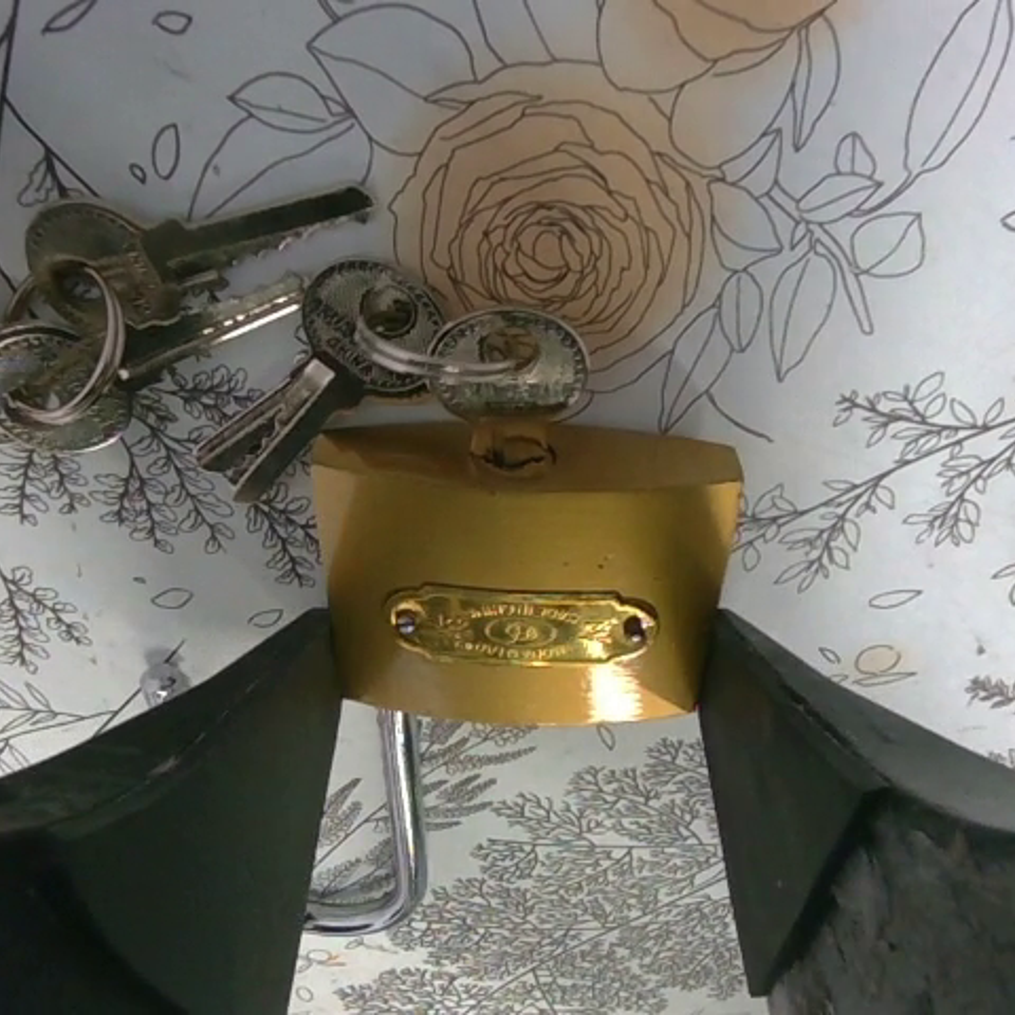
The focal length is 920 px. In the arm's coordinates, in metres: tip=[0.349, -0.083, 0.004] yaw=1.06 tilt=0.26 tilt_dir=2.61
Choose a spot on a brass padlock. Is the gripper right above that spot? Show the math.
Brass padlock: at (525, 565)
Going straight down, the gripper lands at: (519, 630)
Gap right in the image ≈ 0.000 m
Gap up in the image ≈ 0.026 m
Image right, in the arm's axes = (cos(yaw), sin(yaw)) = (cos(1.06), sin(1.06)) = (0.489, 0.872)
Image up, in the arm's axes = (-sin(yaw), cos(yaw)) = (-0.872, 0.489)
Move = gap right × image right + gap up × image up = 0.000 × (0.489, 0.872) + 0.026 × (-0.872, 0.489) = (-0.023, 0.013) m
New position = tip + move = (0.349, -0.083) + (-0.023, 0.013) = (0.326, -0.070) m
Length of the move = √((-0.023)² + 0.013²) = 0.026 m
Lined up (within 0.02 m)? 0.026 ≥ 0.02, so no
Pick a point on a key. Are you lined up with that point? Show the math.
Key: at (170, 259)
Going straight down, the gripper lands at: (519, 630)
Gap right in the image ≈ -0.042 m
Gap up in the image ≈ 0.063 m
Image right, in the arm's axes = (cos(yaw), sin(yaw)) = (cos(1.06), sin(1.06)) = (0.489, 0.872)
Image up, in the arm's axes = (-sin(yaw), cos(yaw)) = (-0.872, 0.489)
Move = gap right × image right + gap up × image up = -0.042 × (0.489, 0.872) + 0.063 × (-0.872, 0.489) = (-0.075, -0.006) m
New position = tip + move = (0.349, -0.083) + (-0.075, -0.006) = (0.274, -0.089) m
Length of the move = √((-0.075)² + (-0.006)²) = 0.075 m
Lined up (within 0.02 m)? 0.075 ≥ 0.02, so no
